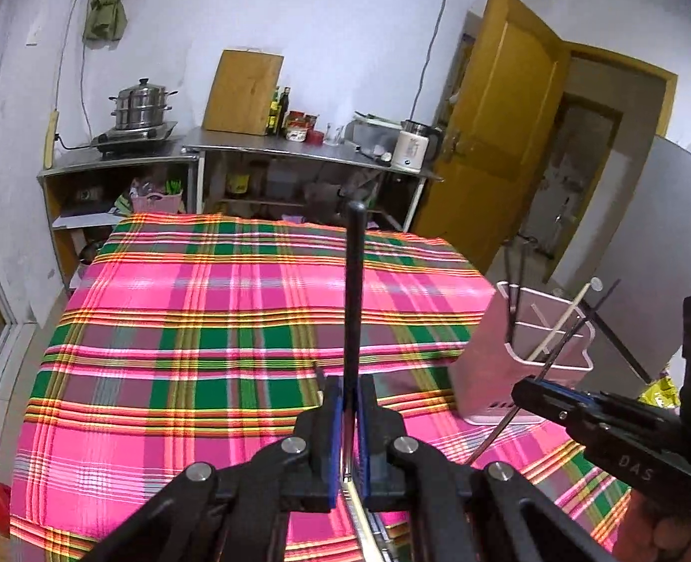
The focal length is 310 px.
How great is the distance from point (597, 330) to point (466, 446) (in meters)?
1.02

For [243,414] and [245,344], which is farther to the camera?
[245,344]

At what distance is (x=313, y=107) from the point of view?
56.62 inches

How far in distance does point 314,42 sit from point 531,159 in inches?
58.37

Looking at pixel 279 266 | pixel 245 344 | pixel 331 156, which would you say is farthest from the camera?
pixel 331 156

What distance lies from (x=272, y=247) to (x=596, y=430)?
1.670 ft

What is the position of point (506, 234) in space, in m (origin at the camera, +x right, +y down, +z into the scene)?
(1.154, -0.355, 1.996)

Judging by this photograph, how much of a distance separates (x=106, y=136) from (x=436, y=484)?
1361 millimetres

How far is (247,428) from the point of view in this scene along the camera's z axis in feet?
0.83

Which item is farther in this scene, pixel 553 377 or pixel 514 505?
pixel 553 377

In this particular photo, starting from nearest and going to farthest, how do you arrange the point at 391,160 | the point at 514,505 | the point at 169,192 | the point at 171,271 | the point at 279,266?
the point at 514,505 → the point at 171,271 → the point at 279,266 → the point at 169,192 → the point at 391,160

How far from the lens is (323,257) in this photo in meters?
0.53

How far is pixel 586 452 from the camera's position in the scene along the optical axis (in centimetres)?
9.5

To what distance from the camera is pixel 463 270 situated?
637mm

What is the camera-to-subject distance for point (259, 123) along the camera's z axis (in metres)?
1.33

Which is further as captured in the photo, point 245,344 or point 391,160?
point 391,160

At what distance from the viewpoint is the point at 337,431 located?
0.08 m

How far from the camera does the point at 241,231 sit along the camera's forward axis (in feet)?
1.80

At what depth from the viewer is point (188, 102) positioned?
47.20 inches

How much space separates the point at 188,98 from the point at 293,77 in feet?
1.76

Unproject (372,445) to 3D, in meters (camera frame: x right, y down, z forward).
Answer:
(0.007, 0.045, 0.077)

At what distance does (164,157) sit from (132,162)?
0.13 metres

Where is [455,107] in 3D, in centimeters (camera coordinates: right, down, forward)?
(54.7, -88.4, 130.7)
